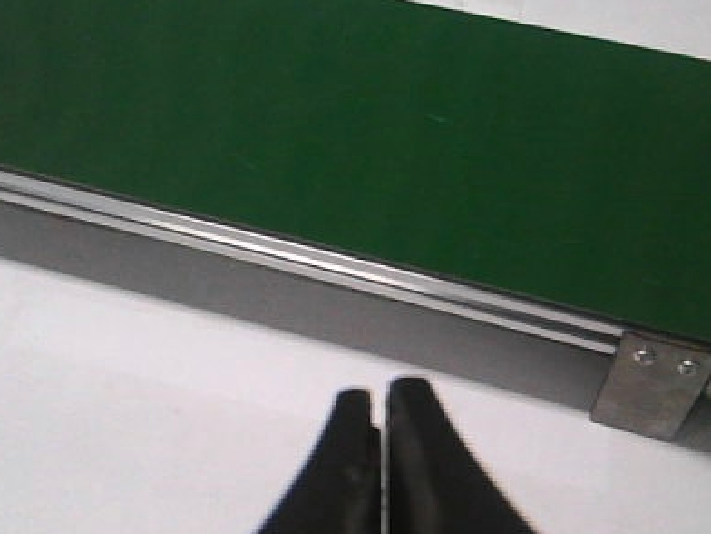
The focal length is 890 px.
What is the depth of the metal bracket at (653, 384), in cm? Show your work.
True size ≈ 3.3 cm
Edge pixels: (609, 373), (698, 397)
Size in pixels = √((698 - 609)² + (397 - 373)²) = 92 px
Depth = focal length · true size / size in pixels = 890 · 3.3 / 92 = 31.9 cm
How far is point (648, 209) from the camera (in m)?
0.353
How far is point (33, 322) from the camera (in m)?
0.393
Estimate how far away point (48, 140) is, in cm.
36.6
